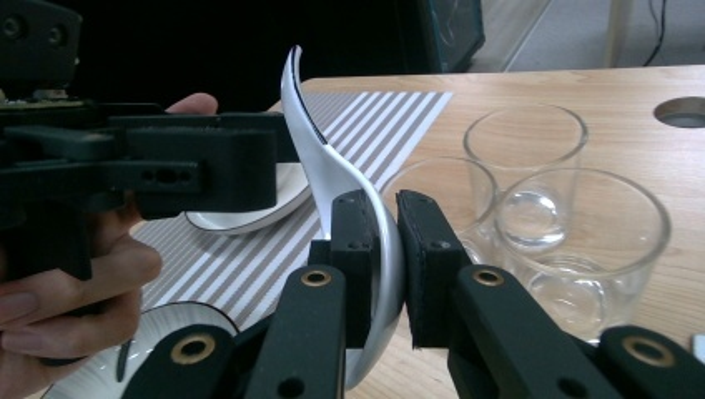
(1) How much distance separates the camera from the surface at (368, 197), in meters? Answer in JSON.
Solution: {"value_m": 0.099}
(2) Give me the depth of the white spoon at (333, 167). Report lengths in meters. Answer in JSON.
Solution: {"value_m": 0.123}
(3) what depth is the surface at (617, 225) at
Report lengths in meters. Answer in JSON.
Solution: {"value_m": 0.194}
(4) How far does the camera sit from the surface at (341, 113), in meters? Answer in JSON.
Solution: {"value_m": 0.529}
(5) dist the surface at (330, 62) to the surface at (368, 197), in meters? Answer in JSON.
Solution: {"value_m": 1.509}
